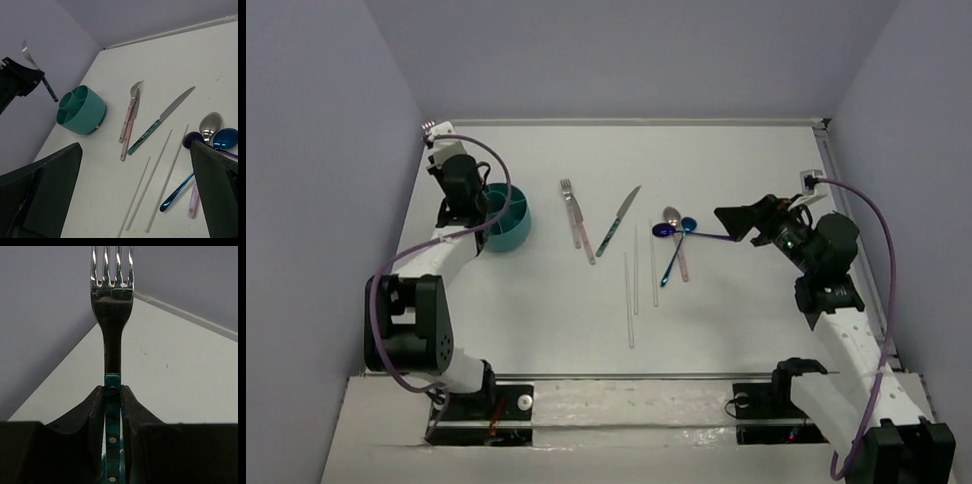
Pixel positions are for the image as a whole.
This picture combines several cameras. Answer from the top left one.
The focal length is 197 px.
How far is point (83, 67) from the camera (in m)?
0.905
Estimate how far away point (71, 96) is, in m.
0.636
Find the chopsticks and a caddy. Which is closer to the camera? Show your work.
Chopsticks: pixel (149, 180), depth ≈ 41.4 cm
Caddy: pixel (80, 110), depth ≈ 55.7 cm
Compare the depths: 41.4 < 55.7
Closer: chopsticks
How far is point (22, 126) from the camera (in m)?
0.761
